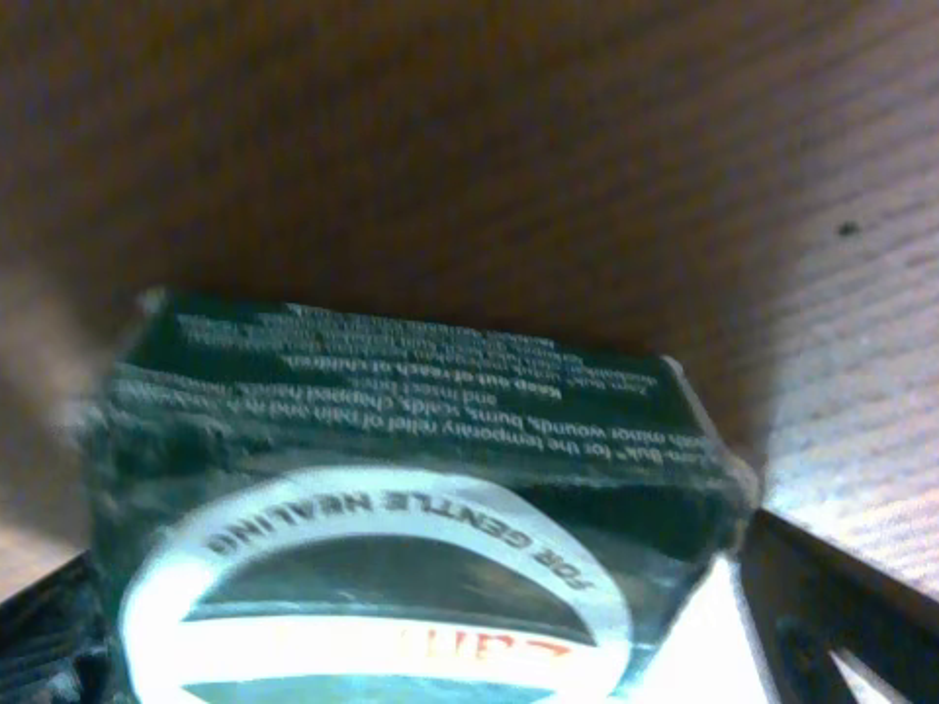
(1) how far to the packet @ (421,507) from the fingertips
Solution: 38 millimeters
